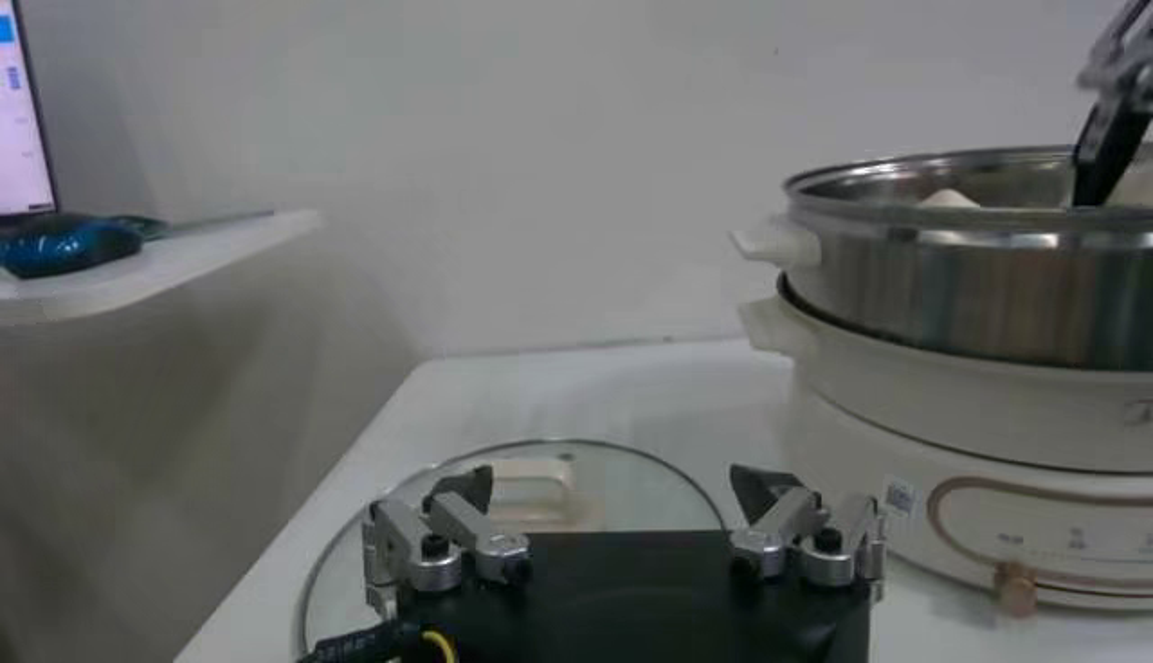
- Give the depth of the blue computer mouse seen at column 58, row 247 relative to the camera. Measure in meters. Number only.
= 0.40
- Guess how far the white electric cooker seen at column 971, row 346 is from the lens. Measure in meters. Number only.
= 0.29
